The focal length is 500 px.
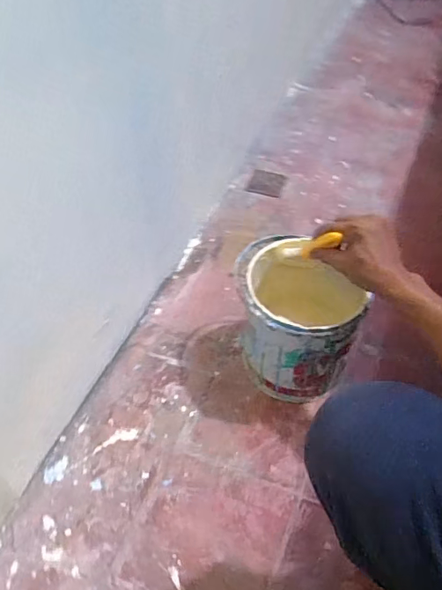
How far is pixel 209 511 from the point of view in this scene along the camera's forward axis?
66.6 cm

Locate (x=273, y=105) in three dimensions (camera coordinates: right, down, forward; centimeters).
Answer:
(13.7, -48.1, 132.6)

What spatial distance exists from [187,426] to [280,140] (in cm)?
76.1

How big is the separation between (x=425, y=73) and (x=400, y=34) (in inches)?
8.40

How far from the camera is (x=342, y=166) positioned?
3.828ft

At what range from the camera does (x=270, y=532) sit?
644 mm

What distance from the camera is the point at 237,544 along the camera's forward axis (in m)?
0.64

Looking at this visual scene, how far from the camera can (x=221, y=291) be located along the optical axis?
0.93 m

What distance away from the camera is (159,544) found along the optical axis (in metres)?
0.64

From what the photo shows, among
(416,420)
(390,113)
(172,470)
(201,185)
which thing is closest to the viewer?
(416,420)

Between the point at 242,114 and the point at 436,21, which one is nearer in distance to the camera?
the point at 242,114

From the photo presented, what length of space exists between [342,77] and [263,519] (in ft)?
3.93

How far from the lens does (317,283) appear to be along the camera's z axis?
78.4cm

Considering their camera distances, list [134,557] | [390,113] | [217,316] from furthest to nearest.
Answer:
[390,113] > [217,316] > [134,557]

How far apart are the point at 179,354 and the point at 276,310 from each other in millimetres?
180

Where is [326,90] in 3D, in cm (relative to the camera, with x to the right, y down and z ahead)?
(28.1, -53.8, 136.4)

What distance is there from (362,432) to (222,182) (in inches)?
32.94

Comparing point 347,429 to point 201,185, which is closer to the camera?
point 347,429

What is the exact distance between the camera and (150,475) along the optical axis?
701 mm

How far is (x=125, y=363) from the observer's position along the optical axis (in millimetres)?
831

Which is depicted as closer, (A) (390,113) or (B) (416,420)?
(B) (416,420)

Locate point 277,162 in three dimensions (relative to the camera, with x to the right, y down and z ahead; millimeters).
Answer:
(133, -301, 1176)

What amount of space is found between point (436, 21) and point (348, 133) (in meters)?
0.65
